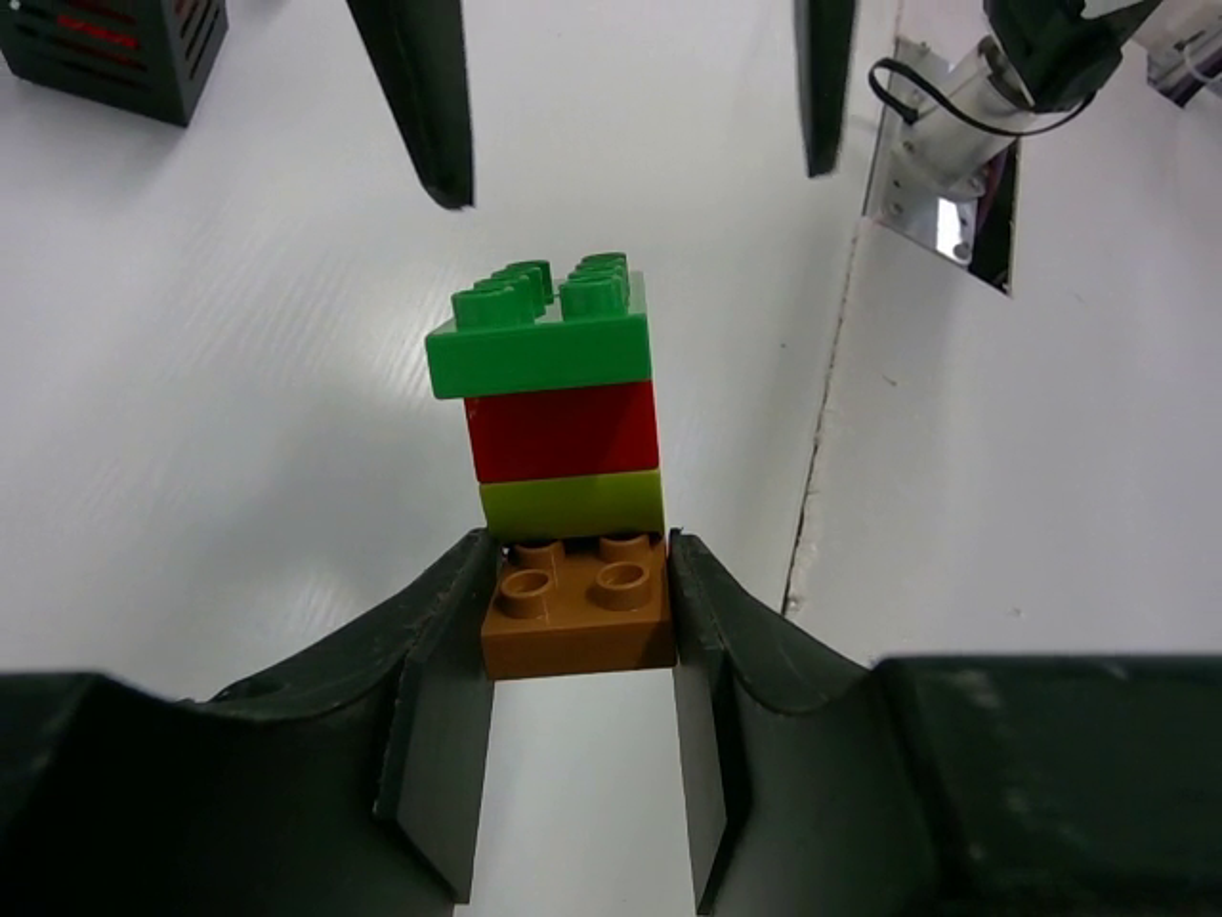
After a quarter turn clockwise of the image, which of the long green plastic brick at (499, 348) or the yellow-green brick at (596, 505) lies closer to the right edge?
The long green plastic brick
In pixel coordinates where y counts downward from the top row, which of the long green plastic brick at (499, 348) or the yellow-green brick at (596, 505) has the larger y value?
The yellow-green brick
